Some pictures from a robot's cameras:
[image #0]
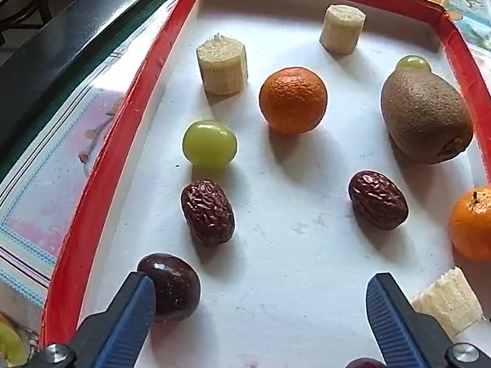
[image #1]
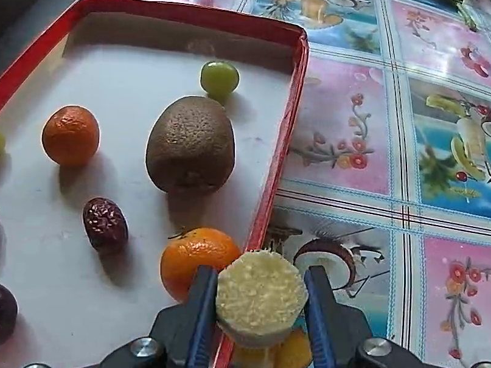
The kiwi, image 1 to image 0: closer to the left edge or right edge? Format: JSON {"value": "right edge"}
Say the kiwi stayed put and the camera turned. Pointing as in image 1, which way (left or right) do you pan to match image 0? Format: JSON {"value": "left"}
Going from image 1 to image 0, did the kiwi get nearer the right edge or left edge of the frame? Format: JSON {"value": "right edge"}
